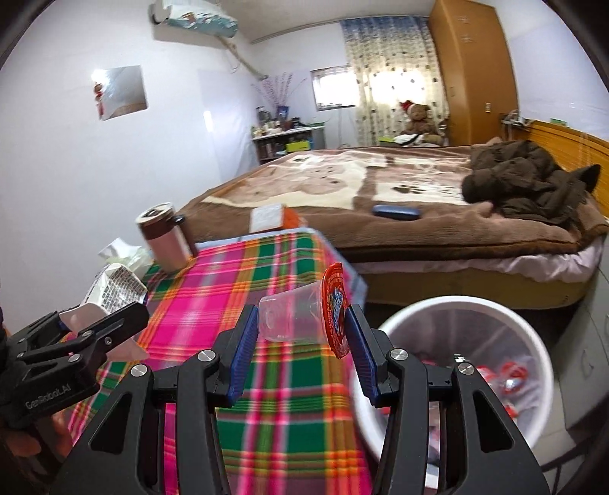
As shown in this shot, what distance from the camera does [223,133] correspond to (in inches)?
76.52

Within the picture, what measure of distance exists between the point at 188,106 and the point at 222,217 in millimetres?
1423

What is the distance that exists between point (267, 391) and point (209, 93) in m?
2.288

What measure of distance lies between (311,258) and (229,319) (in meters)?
0.172

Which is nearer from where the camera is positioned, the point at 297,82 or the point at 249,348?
the point at 249,348

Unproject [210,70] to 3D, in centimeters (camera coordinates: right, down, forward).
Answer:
(-82.5, -171.6, 158.6)

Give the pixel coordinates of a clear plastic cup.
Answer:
[293, 320]

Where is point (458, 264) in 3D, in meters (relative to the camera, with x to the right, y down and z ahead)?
(0.392, 0.027, 0.480)

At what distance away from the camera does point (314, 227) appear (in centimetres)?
61.9

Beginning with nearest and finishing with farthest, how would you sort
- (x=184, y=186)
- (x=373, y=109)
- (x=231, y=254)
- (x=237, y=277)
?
(x=237, y=277) → (x=231, y=254) → (x=184, y=186) → (x=373, y=109)

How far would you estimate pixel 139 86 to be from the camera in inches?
40.20

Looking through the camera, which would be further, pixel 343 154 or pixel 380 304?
pixel 343 154

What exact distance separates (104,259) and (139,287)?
1.451 ft

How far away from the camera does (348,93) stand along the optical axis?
2.144m

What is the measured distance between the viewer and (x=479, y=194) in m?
0.593

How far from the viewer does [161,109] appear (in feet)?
4.121

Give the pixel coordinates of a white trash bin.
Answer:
(533, 343)

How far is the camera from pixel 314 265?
1.261 feet

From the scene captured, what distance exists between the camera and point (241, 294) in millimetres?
353
